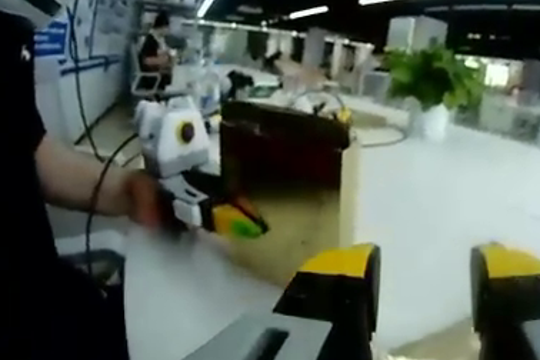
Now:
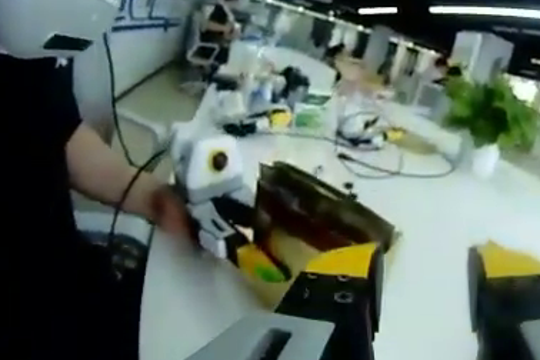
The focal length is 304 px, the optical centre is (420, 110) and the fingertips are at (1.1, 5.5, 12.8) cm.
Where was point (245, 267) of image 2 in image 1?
[221, 228]
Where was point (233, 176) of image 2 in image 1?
[200, 148]
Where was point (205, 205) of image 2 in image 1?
[176, 177]
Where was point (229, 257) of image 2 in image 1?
[204, 223]
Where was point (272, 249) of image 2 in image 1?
[246, 205]
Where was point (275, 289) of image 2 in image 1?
[254, 247]
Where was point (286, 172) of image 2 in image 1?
[249, 108]
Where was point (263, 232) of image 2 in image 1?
[235, 193]
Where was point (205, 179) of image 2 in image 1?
[174, 151]
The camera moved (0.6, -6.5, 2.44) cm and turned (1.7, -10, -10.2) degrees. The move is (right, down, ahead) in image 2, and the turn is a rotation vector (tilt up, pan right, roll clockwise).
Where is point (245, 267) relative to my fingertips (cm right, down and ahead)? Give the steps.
Match in image 1: (221, 228)
Lens distortion: too large to triangulate
Estimated depth ≈ 20.8 cm
Right of the camera ≈ -15.4 cm
Down from the camera ≈ 13.9 cm
From the fingertips = (right, down, depth) − fingertips = (-15.4, 13.9, 20.8) − (1.1, 5.5, 12.8) = (-16.5, 8.4, 8.0) cm
Would closing now pinch that exact spot? no
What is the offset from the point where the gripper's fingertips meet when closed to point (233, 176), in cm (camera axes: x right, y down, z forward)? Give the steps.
Match in image 1: (200, 148)
Lens distortion: too large to triangulate
Estimated depth ≈ 28.3 cm
Right of the camera ≈ -20.6 cm
Down from the camera ≈ 7.2 cm
From the fingertips = (right, down, depth) − fingertips = (-20.6, 7.2, 28.3) − (1.1, 5.5, 12.8) = (-21.7, 1.7, 15.5) cm
Would closing now pinch that exact spot? no
